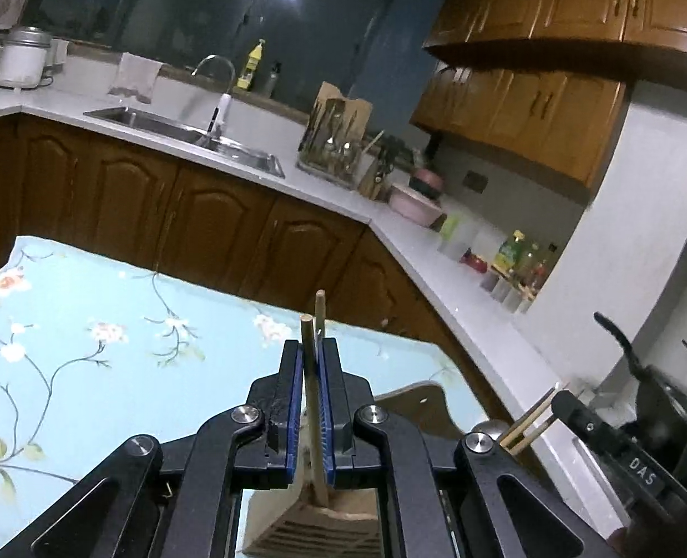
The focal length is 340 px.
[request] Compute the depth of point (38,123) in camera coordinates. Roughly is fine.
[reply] 74 cm
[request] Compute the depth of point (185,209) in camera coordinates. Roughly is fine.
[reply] 108 cm
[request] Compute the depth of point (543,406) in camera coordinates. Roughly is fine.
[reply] 21 cm
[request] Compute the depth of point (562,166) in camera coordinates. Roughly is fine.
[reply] 83 cm
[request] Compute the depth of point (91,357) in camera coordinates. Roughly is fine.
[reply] 28 cm
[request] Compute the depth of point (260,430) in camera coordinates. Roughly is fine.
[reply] 8 cm
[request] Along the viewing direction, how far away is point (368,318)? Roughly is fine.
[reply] 111 cm
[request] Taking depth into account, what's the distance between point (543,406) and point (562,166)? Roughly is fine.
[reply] 90 cm
